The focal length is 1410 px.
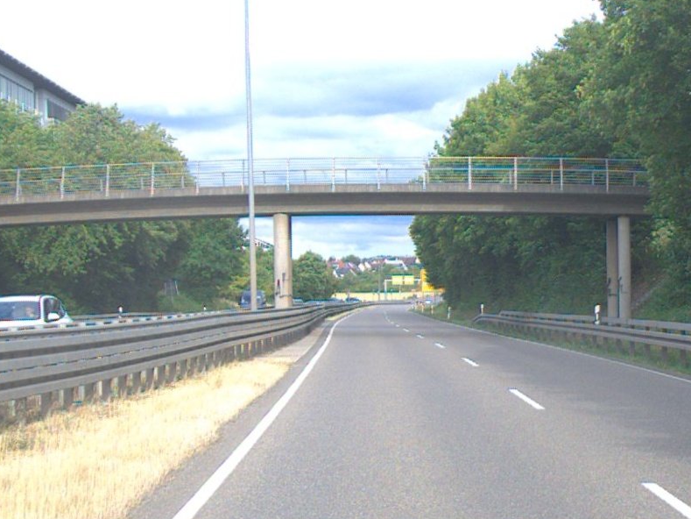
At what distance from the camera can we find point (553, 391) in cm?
2281

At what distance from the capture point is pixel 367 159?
5649 centimetres

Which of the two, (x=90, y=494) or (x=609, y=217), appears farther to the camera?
(x=609, y=217)

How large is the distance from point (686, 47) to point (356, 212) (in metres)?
28.1

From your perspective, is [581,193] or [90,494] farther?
[581,193]

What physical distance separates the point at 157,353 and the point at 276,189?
3347 cm

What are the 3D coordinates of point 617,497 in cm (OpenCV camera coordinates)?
(210, 175, 1079)

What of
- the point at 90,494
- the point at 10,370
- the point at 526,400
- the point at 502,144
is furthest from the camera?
the point at 502,144

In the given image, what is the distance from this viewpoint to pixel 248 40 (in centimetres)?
4366

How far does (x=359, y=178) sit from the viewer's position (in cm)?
6254

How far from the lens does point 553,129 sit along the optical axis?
64418mm

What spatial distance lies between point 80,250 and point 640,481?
227ft

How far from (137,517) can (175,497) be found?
1.16 meters

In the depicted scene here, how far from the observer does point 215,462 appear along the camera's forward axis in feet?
43.4

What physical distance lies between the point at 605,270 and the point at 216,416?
5150cm

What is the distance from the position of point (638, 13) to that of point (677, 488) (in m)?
28.0

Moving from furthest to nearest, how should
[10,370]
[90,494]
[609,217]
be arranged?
[609,217] > [10,370] > [90,494]

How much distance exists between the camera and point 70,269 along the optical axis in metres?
78.2

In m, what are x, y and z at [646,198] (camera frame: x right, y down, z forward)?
(11.98, -2.31, 55.75)

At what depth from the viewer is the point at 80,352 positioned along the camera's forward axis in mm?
18637

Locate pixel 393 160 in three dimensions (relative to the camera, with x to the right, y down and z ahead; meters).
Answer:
(1.93, -3.74, 56.37)

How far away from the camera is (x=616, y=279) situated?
196ft

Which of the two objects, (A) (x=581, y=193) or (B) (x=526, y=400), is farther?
(A) (x=581, y=193)
